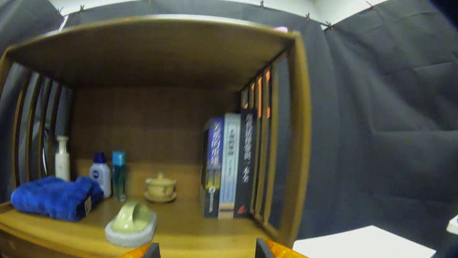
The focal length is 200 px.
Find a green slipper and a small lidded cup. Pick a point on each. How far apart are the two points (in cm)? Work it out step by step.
Green slipper: pixel (131, 223), depth ≈ 28.8 cm
Small lidded cup: pixel (161, 186), depth ≈ 52.3 cm
Gap across the image ≈ 3.1 cm
Depth gap = 52.3 − 28.8 = 23.5 cm
Straight-line distance = √(gap across the image² + depth gap²) = √(3.1² + 23.5²) = 23.7 cm
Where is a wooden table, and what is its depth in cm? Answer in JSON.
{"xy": [191, 242], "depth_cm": 30.6}
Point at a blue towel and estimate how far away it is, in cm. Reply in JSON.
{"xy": [54, 196], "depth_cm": 30.1}
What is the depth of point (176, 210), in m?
0.478
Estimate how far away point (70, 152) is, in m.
0.553
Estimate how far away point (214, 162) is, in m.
0.432
